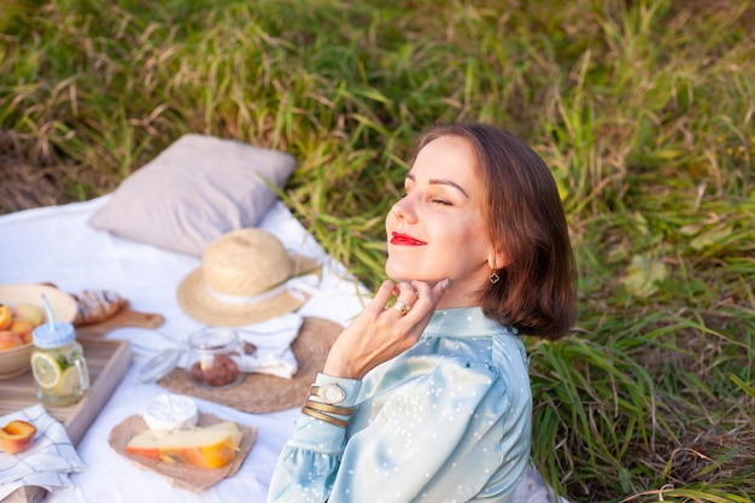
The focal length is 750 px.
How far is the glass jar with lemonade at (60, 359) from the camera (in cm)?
254.7
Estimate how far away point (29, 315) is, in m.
2.869
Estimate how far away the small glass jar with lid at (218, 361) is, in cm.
297.7
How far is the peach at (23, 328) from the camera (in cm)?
276.8
